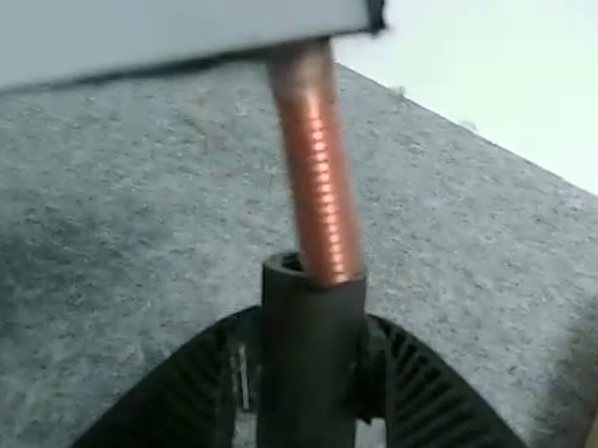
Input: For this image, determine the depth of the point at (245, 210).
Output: Depth: 35.4 centimeters.
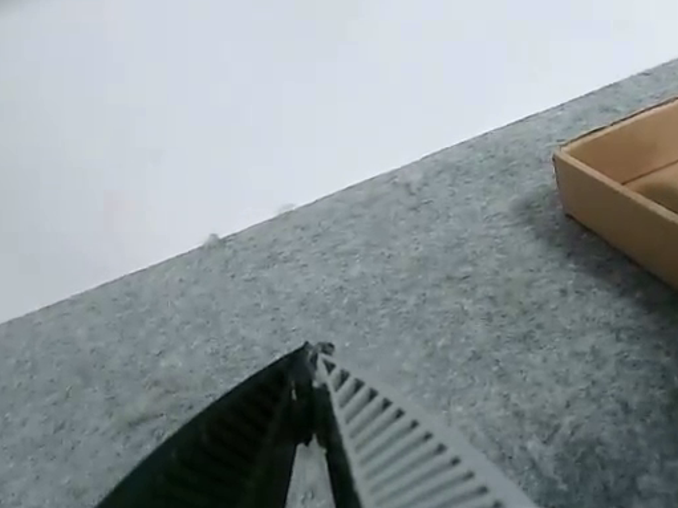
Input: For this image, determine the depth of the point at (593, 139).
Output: Depth: 34.9 centimeters.
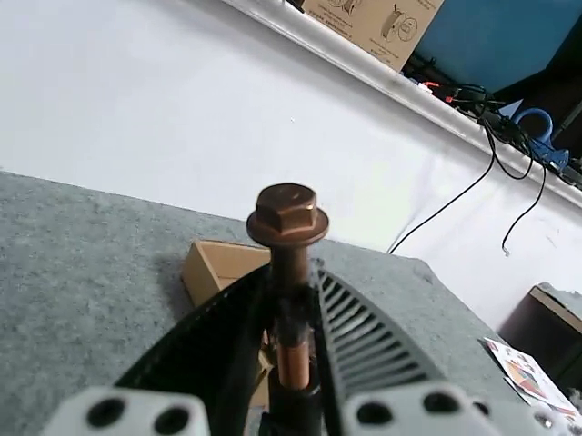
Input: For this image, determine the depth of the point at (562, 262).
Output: Depth: 102.7 centimeters.
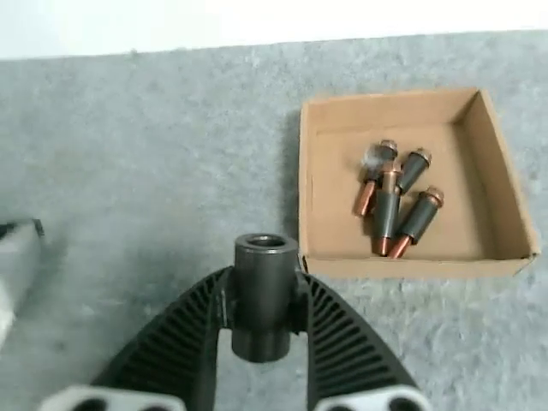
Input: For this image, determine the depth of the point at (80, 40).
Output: Depth: 47.7 centimeters.
